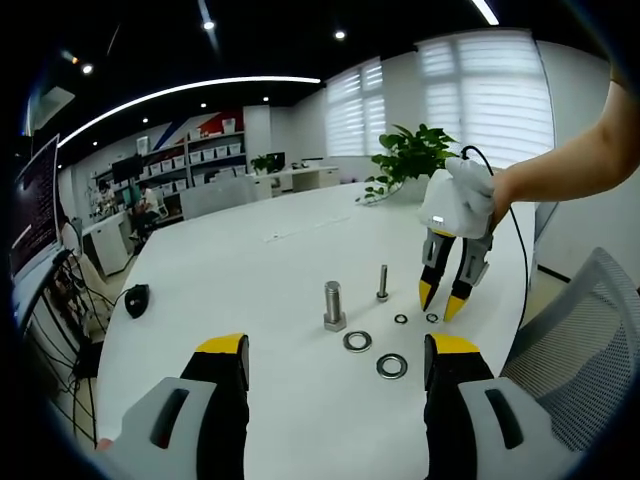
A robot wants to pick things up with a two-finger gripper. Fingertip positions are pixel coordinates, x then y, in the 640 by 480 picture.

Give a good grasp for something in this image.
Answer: [[370, 281], [395, 287]]

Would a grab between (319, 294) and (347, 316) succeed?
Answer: Yes

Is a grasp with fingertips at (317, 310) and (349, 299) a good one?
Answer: Yes

